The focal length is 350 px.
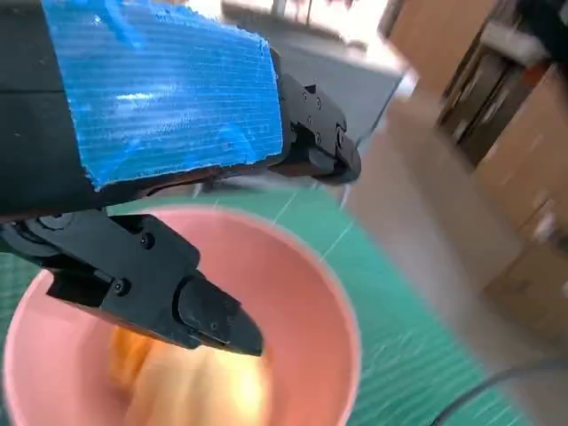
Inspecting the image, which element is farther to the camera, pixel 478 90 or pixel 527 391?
pixel 478 90

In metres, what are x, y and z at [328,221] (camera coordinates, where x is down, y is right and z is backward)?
(0.008, 0.062, -0.471)

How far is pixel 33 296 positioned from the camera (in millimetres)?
179

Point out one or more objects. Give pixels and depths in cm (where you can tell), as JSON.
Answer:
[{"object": "bowl", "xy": [336, 293], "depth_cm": 24.7}, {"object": "blurred bread", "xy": [195, 390]}]

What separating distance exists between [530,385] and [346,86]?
1083 mm

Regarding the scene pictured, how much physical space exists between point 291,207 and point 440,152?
220.1cm

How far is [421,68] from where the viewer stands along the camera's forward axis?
2808 millimetres

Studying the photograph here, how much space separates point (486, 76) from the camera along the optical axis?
2227mm

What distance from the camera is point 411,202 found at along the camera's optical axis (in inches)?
68.58

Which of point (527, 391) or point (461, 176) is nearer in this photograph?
point (527, 391)

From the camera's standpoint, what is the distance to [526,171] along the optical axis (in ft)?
5.67

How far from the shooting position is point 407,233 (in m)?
1.53

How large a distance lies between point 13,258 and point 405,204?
1.64 m

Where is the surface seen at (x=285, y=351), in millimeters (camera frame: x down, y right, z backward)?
(105, 2, -266)

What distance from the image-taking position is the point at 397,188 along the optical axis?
1.81m

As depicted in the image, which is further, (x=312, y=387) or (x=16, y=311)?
(x=312, y=387)

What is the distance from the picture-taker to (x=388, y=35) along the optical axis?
2.95m

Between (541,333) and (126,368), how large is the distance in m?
1.52
